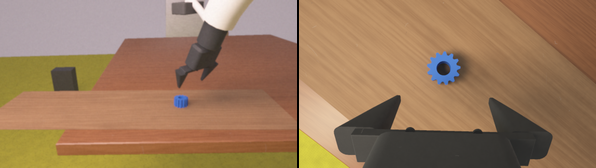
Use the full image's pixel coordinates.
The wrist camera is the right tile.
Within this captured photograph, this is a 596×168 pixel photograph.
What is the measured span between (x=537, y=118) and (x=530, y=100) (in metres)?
0.023

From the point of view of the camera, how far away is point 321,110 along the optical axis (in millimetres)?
215

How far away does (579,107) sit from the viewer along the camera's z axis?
0.220 m

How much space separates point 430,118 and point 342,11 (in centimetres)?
15.3

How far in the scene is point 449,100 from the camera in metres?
0.216

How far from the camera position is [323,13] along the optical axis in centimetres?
21.3

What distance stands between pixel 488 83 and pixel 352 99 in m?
0.154

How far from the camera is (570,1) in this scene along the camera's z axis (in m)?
0.221

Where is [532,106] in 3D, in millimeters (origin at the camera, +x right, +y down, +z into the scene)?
(97, 26, 218)

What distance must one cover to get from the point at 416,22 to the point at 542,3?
14.6cm

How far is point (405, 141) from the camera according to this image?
0.277ft

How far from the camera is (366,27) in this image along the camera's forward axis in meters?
0.214

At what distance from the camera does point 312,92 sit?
21.4 cm

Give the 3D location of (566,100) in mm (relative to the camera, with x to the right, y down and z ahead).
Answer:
(136, 19, 219)
